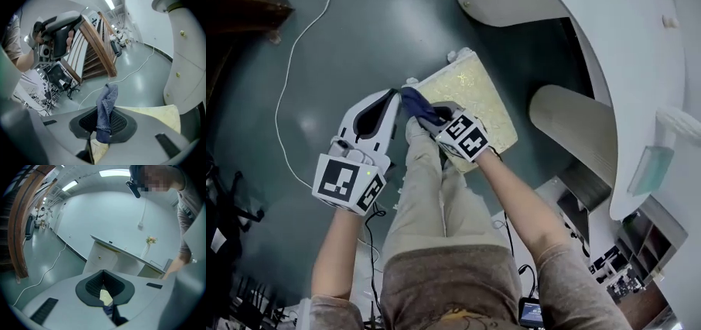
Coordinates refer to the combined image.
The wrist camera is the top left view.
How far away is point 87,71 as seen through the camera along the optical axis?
1774 mm

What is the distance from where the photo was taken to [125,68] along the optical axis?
3.498 ft

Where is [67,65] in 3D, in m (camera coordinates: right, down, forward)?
(-1.214, -0.604, 1.457)

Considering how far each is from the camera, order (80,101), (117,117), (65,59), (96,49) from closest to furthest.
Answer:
1. (117,117)
2. (96,49)
3. (80,101)
4. (65,59)

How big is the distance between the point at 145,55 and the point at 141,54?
0.14 metres

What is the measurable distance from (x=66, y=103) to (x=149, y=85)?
2091 millimetres

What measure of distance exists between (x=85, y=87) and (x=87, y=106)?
0.68 m

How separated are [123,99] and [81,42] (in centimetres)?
303.1

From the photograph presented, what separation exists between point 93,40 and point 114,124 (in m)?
0.96

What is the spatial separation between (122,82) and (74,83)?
192.9 cm

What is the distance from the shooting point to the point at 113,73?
1.01 metres

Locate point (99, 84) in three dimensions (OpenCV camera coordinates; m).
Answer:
(-0.072, 0.049, 1.138)

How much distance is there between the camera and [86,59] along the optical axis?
1.94 metres

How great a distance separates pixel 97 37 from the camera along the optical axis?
0.61 meters

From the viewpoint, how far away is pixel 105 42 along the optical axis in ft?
3.50

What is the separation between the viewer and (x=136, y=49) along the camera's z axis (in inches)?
59.32

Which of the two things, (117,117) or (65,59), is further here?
(65,59)

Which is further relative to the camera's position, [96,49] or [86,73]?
[86,73]

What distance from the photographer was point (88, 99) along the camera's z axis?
3.207ft

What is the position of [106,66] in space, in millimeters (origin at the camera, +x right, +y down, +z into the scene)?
(61, -313, 949)

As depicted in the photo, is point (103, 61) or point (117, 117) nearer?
point (117, 117)

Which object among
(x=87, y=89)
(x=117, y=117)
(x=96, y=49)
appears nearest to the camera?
(x=117, y=117)

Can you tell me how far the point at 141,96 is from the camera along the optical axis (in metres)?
0.52
